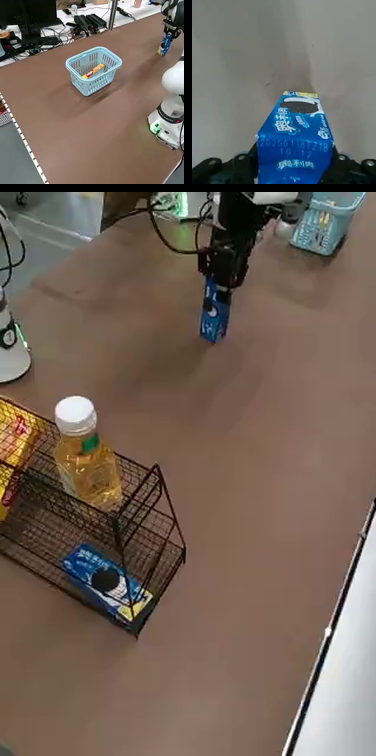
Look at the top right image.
Distance between end-effector fingertips and the blue cookie packet at pixel (296,130)? -> 41 mm
